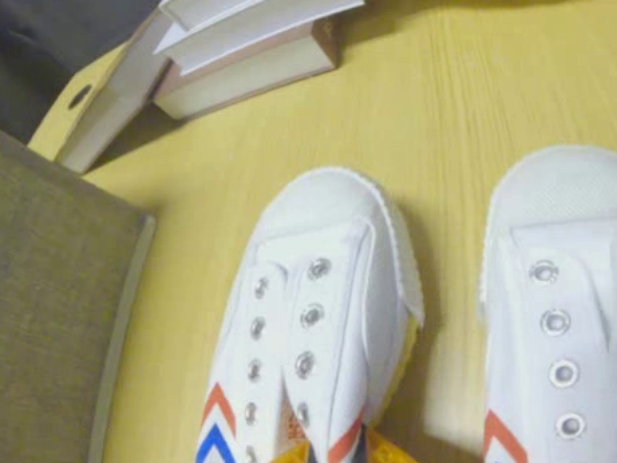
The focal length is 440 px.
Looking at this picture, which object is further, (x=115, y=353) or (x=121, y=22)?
(x=121, y=22)

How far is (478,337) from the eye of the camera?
0.557ft

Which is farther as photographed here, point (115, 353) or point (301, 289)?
point (115, 353)

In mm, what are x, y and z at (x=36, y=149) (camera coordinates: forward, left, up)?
(720, 524, 195)

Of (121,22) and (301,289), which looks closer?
(301,289)

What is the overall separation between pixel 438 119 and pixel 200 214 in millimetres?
176

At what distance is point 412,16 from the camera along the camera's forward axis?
0.308m

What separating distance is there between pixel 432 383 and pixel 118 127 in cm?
34.4

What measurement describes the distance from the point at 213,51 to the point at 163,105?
0.250 feet

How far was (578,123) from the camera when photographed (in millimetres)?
196

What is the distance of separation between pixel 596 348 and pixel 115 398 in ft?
0.963

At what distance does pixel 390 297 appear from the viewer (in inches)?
5.84

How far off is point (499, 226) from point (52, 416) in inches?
11.33

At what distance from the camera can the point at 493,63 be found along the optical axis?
0.807 ft

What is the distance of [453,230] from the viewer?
0.202m

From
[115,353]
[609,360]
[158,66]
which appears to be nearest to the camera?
[609,360]

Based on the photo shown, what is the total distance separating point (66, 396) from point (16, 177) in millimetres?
166

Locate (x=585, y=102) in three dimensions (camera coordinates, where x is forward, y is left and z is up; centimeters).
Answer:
(20.0, -15.1, 8.8)

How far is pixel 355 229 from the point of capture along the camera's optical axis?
15.9 centimetres

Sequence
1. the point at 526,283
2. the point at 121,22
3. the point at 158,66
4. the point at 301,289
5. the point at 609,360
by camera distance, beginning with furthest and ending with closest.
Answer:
the point at 121,22 → the point at 158,66 → the point at 301,289 → the point at 526,283 → the point at 609,360

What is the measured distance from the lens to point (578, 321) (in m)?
0.117

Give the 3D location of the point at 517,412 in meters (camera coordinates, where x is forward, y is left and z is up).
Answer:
(0.113, -0.064, -0.063)

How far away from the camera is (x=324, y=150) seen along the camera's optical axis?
0.904ft
